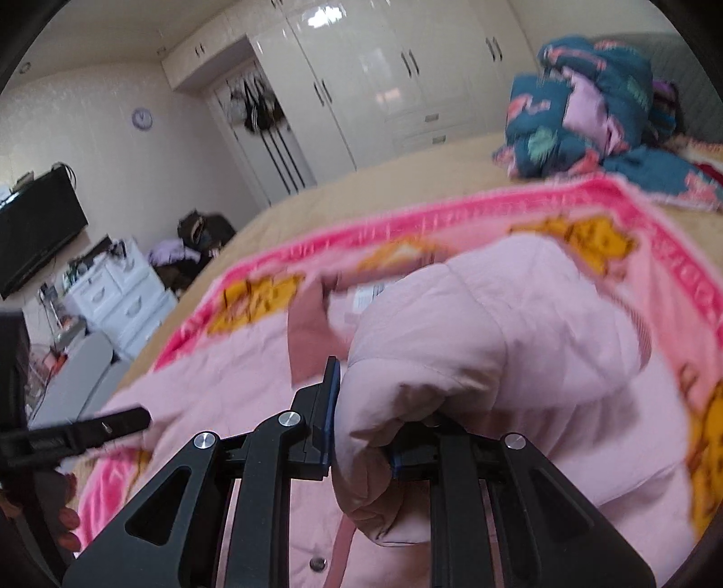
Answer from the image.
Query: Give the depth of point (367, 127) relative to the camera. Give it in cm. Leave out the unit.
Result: 209.6
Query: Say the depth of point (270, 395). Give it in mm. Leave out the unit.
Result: 288
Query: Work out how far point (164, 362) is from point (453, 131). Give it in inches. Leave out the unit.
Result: 100.1
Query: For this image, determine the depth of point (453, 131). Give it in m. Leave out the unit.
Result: 2.024
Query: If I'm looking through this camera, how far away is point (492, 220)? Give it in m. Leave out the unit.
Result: 0.451
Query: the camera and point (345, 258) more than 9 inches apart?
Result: Yes
